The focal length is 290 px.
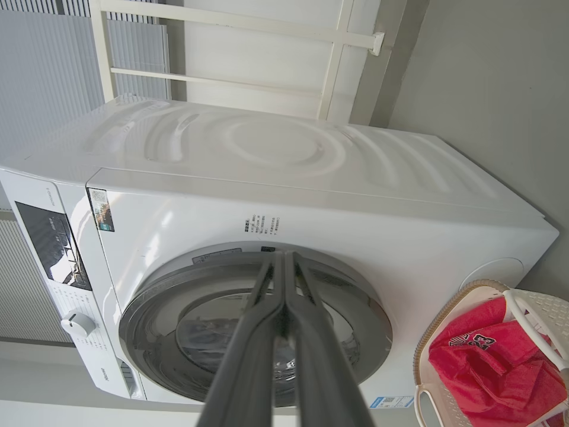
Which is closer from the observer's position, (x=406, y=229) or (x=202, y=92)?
(x=406, y=229)

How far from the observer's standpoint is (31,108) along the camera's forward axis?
3.619 feet

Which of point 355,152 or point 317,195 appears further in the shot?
point 355,152

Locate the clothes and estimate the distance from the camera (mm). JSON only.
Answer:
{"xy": [489, 368], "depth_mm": 403}

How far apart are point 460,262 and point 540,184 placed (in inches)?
8.26

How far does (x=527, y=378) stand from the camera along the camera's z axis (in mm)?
355

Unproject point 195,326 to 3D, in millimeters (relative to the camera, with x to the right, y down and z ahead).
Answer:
(-160, 204, 521)

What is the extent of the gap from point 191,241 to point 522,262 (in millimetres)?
498

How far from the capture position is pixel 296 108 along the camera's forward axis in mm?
1205

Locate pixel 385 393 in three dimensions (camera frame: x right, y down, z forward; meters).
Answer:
(0.236, 0.421, 0.686)

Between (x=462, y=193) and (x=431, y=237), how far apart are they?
0.104 meters

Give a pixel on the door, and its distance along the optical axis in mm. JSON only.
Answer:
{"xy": [210, 336], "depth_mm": 539}

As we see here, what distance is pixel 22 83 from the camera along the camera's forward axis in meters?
1.052

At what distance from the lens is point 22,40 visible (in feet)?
3.212

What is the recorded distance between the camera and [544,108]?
495mm

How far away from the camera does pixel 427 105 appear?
2.858ft

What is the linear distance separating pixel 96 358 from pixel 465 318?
0.686m

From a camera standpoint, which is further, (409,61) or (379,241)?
(409,61)

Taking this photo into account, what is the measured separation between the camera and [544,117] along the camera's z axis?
1.623 feet
